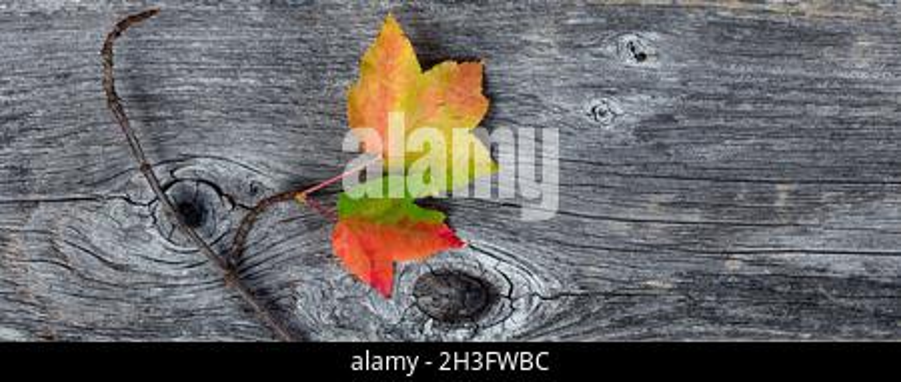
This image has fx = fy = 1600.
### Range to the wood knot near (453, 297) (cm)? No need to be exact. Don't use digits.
fifty-one centimetres

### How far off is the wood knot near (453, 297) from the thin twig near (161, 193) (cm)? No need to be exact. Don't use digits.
ten centimetres

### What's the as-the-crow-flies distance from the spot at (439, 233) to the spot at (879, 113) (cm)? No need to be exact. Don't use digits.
fourteen centimetres

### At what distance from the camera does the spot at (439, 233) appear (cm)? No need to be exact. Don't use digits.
forty-nine centimetres

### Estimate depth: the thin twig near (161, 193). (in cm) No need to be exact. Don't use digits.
fifty centimetres

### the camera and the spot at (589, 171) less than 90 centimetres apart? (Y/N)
Y

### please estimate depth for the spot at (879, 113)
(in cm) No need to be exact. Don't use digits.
fifty centimetres

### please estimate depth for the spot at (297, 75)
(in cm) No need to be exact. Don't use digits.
fifty centimetres

